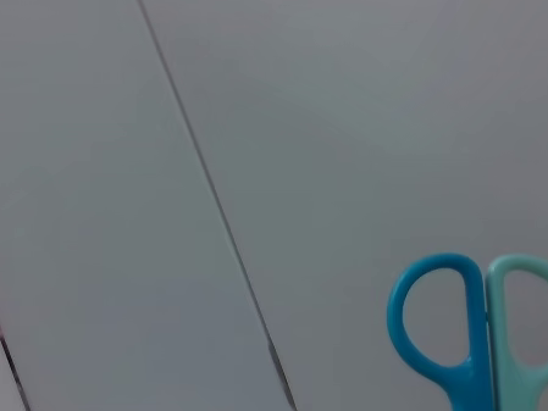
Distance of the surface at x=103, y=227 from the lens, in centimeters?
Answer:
63 cm
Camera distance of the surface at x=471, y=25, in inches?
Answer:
14 in
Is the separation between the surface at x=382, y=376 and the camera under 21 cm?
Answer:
no
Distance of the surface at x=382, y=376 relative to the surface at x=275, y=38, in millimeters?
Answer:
216 mm
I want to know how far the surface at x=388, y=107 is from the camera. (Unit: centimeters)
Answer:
40 cm
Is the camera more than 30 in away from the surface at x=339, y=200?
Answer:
no
